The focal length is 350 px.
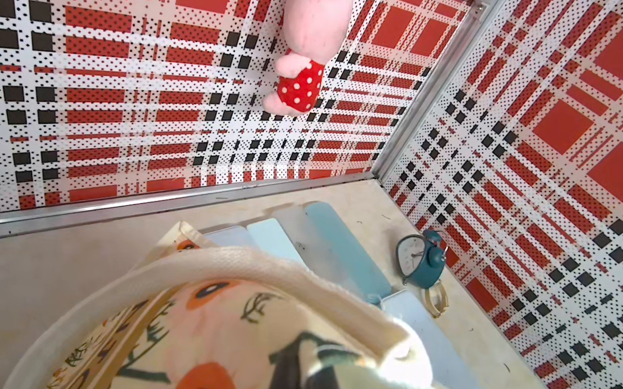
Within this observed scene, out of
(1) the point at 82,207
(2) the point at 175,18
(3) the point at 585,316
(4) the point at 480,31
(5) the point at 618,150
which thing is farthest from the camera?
(4) the point at 480,31

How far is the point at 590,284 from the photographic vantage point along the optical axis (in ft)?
2.17

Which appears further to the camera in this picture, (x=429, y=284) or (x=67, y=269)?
(x=429, y=284)

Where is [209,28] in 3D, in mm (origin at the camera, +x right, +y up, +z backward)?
(-141, 215, -463)

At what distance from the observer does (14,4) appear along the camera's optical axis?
33.5 cm

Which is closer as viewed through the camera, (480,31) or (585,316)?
(585,316)

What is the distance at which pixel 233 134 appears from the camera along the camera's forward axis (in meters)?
0.64

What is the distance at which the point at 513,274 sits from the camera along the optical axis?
0.76 meters

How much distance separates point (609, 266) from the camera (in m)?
0.64

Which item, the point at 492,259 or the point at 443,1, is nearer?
the point at 443,1

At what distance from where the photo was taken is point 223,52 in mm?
504

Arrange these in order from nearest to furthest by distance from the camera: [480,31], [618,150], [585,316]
[618,150], [585,316], [480,31]

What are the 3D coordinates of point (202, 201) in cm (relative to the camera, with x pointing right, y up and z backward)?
(-20.7, -1.1, -64.9)

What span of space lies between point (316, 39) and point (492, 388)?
602 millimetres

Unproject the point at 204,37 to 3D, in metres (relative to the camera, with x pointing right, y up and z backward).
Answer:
(-0.150, 0.205, -0.470)

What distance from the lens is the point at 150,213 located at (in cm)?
58.5

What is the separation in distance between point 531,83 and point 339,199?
437 mm

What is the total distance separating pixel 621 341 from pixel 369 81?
62.8 cm

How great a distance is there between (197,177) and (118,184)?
13.8 cm

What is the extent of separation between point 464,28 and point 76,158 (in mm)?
773

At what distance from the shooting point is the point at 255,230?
599mm

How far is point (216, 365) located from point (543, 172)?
2.465ft

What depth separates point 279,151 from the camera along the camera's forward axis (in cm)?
74.1
